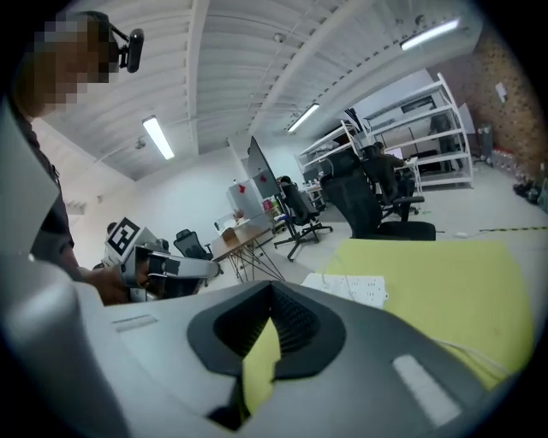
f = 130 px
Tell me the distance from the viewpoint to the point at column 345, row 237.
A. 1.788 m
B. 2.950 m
A
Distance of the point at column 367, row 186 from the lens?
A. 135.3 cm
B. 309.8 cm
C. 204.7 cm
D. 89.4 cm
D
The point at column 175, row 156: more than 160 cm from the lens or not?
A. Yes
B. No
A
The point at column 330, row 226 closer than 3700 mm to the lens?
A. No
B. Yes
B
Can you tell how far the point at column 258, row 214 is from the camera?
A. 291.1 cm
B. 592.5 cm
A
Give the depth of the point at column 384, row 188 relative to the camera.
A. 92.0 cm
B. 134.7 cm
B
